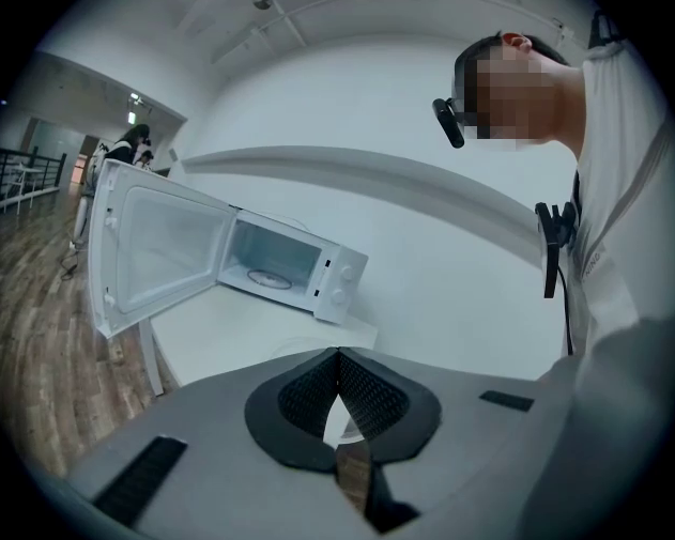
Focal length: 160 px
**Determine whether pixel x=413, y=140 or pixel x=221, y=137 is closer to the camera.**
pixel x=413, y=140

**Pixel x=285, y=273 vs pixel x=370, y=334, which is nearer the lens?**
pixel x=370, y=334

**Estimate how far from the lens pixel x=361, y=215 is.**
31.9 inches

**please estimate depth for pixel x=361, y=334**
21.4 inches

